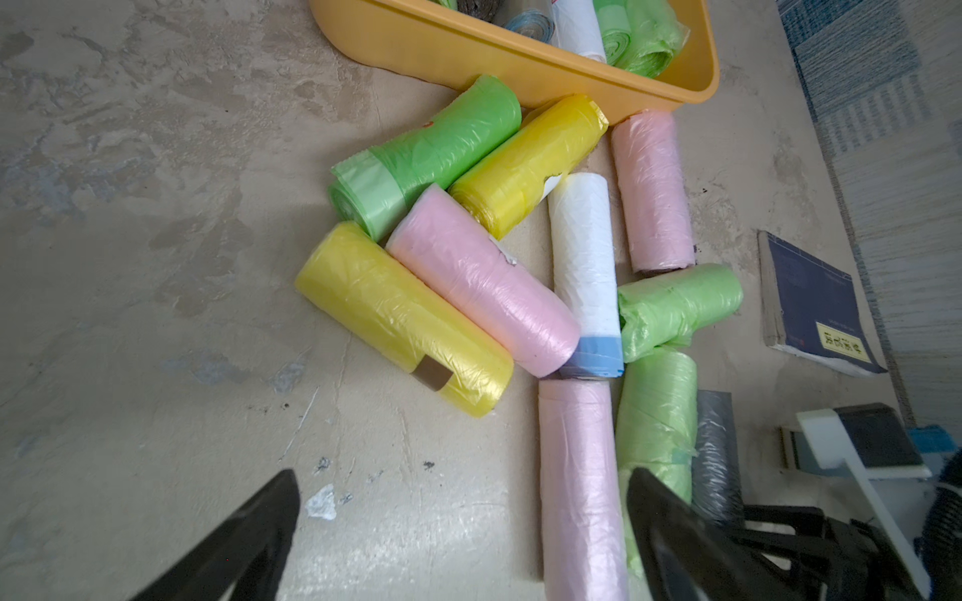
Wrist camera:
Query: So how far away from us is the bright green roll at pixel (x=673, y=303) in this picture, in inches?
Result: Around 10.1 in.
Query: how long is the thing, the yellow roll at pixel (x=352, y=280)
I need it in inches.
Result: Around 4.9 in.
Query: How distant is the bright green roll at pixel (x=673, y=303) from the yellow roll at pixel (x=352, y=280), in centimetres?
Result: Around 23.2 cm.
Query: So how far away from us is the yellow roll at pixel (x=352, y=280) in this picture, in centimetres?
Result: Around 17.4 cm.
